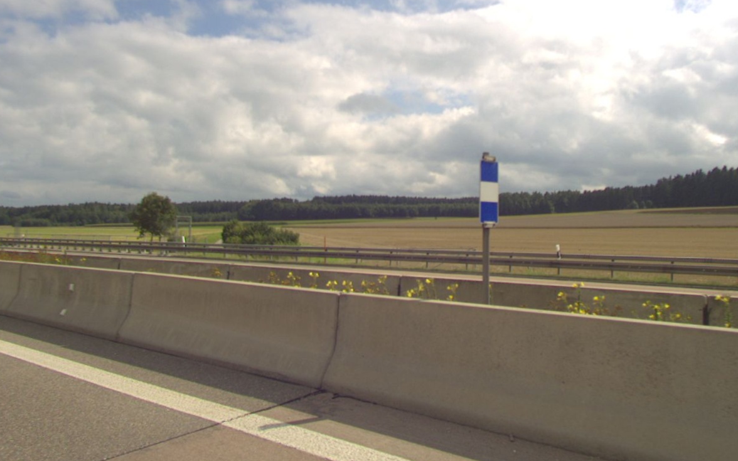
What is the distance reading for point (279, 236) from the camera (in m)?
71.6

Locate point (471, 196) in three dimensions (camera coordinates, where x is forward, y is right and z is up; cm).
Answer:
(548, 91, 29)

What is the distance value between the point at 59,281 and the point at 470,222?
648cm

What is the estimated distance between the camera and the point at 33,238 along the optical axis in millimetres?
55223

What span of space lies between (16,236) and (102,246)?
18.4 meters

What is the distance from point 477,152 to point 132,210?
262 feet

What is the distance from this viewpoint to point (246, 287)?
9.13 metres

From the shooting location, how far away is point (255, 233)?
76634mm

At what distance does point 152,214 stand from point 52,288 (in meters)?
73.3

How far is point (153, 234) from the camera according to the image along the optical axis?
7841 cm

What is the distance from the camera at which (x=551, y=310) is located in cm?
666

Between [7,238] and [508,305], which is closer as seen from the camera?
[508,305]

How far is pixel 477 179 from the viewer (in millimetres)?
5431

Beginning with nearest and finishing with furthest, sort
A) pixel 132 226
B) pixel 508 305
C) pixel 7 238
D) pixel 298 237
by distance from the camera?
1. pixel 508 305
2. pixel 7 238
3. pixel 298 237
4. pixel 132 226

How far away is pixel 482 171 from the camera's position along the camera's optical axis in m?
5.47

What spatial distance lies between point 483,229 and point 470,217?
0.15 meters

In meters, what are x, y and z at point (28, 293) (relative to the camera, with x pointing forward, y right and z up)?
(9.72, -5.27, -0.93)

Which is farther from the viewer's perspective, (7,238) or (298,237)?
(298,237)

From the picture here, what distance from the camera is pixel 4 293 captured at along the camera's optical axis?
10.3 meters

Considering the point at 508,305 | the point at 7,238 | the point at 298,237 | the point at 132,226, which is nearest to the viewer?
the point at 508,305

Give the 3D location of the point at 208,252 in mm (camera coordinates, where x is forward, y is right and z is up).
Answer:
(36672, -9358, -1218)

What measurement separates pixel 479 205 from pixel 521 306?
1.88 metres
